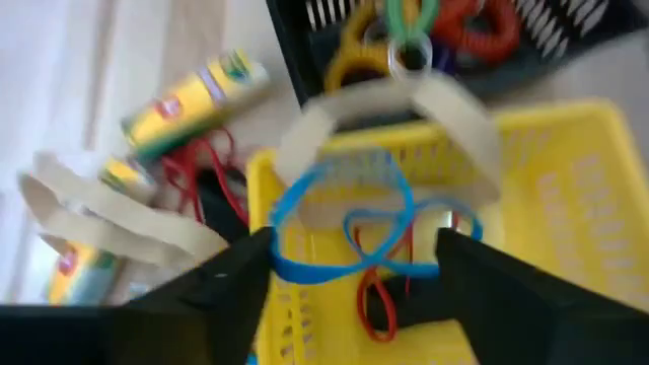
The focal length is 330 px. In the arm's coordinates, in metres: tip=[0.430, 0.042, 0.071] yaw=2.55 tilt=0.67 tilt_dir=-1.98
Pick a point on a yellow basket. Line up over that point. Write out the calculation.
Yellow basket: at (566, 219)
Where the gripper would land: (362, 256)
Error right in the image ≈ 0.097 m
Error up in the image ≈ 0.015 m
Image right, in the arm's axes = (cos(yaw), sin(yaw)) = (cos(2.55), sin(2.55)) = (-0.830, 0.558)
Image up, in the arm's axes = (-sin(yaw), cos(yaw)) = (-0.558, -0.830)
Move = error right * image right + error up * image up = 0.097 * (-0.830, 0.558) + 0.015 * (-0.558, -0.830) = (-0.089, 0.042) m
New position = tip + move = (0.430, 0.042) + (-0.089, 0.042) = (0.341, 0.084) m
Distance to move = sqrt((-0.089)^2 + 0.042^2) = 0.098 m
Already lined up (within 0.02 m)? 0.098 >= 0.02, so no
